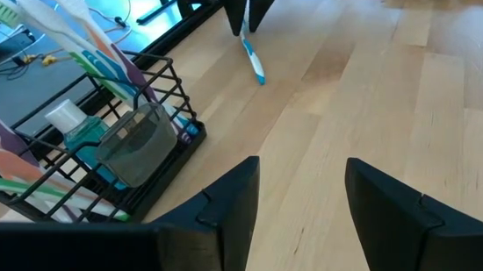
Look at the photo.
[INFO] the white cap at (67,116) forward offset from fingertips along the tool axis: 12.2 cm
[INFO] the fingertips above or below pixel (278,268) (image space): Above
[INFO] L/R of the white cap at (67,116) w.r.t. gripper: Left
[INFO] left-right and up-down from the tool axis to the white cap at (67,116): Left by 18.3 cm / down by 2.1 cm
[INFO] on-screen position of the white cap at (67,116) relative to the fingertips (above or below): Above
